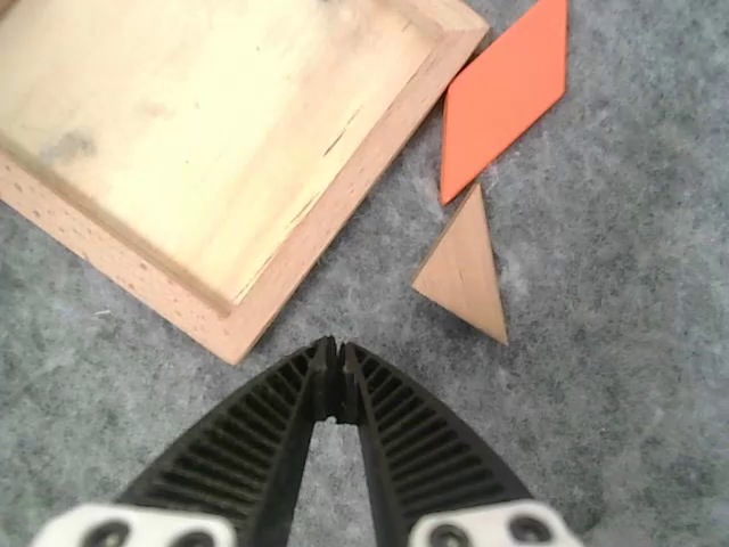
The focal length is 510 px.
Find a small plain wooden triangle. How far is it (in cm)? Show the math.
Position in the image: (465, 269)
Edges: (415, 276), (494, 262)
Size in the image = sqrt((494 - 415)^2 + (276 - 262)^2) = 80 px
Actual size: about 2.3 cm
Distance = focal length * actual size / size in the image = 510 * 2.3 / 80 = 14.7 cm
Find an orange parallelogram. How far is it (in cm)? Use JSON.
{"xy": [505, 91], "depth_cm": 14.9}
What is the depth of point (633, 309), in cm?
16.2
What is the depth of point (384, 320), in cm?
15.5
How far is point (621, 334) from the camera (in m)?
0.162
